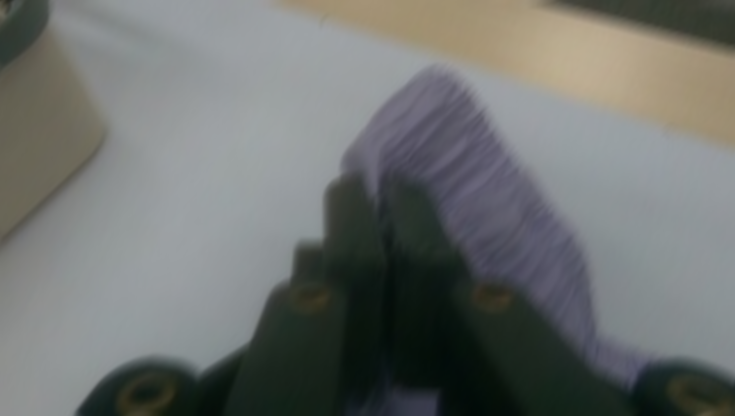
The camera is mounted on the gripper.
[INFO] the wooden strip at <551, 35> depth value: 32.4 centimetres.
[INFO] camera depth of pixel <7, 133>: 20.5 centimetres.
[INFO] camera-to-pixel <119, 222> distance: 23.6 centimetres.
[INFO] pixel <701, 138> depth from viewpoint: 27.5 centimetres.
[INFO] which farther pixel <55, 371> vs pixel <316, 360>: Pixel <55, 371>.
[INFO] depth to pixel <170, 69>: 29.4 centimetres.
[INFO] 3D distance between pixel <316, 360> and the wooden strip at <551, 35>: 32.0 centimetres.
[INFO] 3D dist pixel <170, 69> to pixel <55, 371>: 18.0 centimetres.
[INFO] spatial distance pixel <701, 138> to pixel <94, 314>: 31.5 centimetres.
